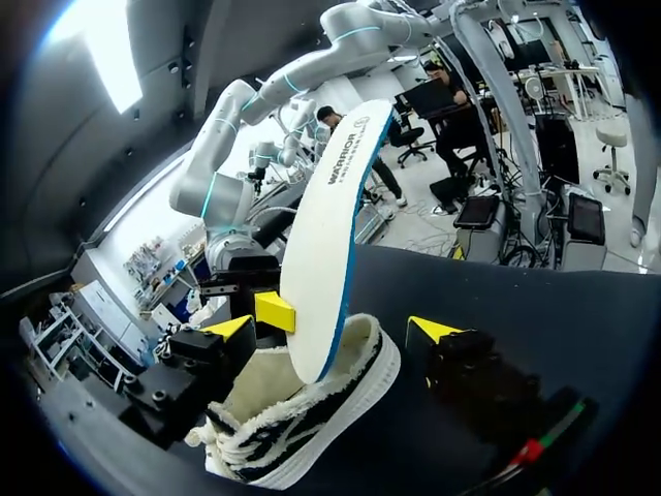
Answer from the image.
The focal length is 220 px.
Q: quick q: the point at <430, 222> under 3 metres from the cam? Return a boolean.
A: True
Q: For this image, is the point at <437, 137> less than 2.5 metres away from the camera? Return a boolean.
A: True
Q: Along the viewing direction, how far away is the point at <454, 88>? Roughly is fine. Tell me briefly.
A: 1.0 metres, roughly.
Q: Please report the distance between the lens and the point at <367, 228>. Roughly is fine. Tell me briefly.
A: 1.9 metres from the camera.
